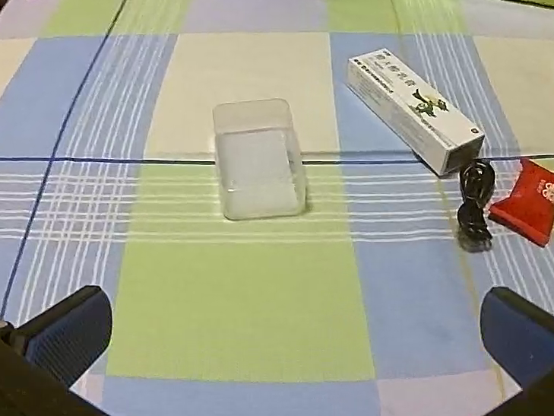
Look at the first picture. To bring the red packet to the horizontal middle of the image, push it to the left.
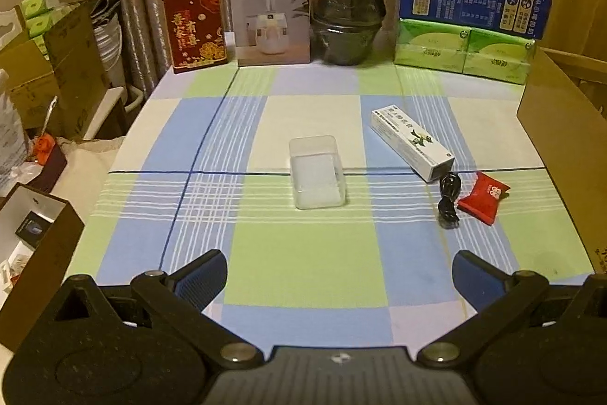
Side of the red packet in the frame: right.
